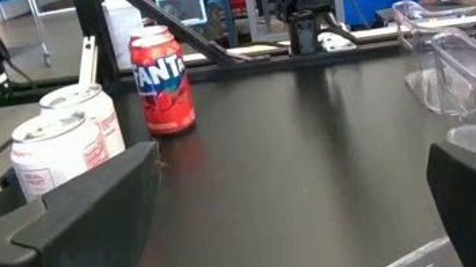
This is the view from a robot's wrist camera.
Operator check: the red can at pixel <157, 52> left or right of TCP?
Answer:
left
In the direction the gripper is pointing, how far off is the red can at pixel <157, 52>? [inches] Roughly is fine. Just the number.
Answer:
16
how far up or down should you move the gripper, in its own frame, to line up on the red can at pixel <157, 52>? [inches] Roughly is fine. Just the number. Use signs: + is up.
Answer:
-4
